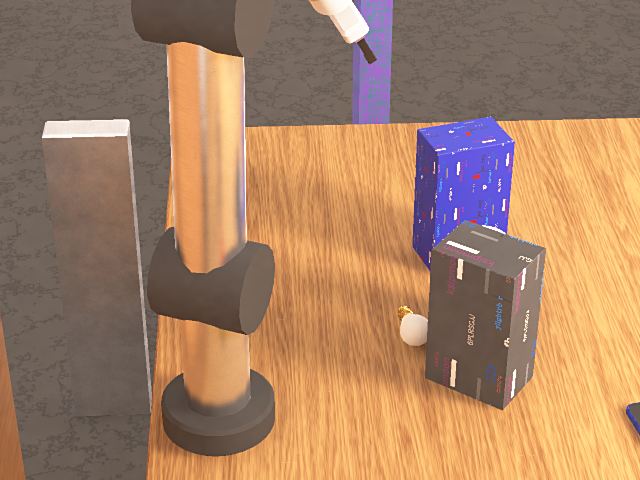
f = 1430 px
Q1. How much jaw opening does the bulb require?
[A] 0.06 m
[B] 0.03 m
[C] 0.01 m
[D] 0.14 m
A1. [B] 0.03 m

Q2. How much jaw opening does the box at pixel (x=483, y=313) require?
[A] 0.12 m
[B] 0.92 m
[C] 0.47 m
[D] 0.24 m
A2. [A] 0.12 m

Q3. need distance the box at pixel (x=483, y=313) to the bulb at pixel (x=412, y=327)
[A] 0.67 m
[B] 0.14 m
[C] 1.46 m
[D] 0.31 m
A3. [B] 0.14 m

